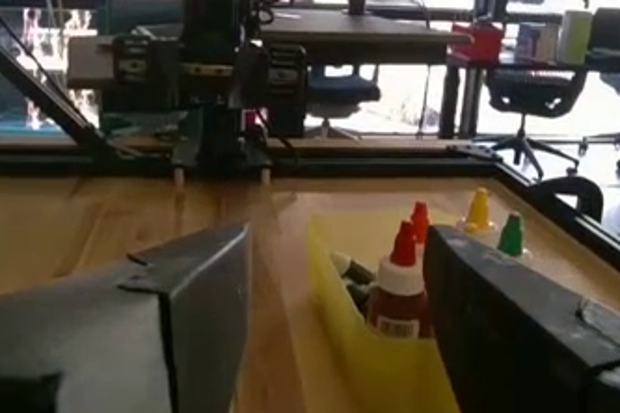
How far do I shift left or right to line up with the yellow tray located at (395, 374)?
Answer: Right 4.8 cm
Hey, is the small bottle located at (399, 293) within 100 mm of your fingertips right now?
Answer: No
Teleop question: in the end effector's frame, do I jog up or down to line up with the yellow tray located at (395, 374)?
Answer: Down
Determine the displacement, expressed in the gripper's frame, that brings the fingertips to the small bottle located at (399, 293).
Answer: Right 5.0 cm; down 14.0 cm; forward 19.0 cm
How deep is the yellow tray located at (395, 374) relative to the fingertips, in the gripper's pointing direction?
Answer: Around 17.4 cm
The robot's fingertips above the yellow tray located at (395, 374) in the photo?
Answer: Yes
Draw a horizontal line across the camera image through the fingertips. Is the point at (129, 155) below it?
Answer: No
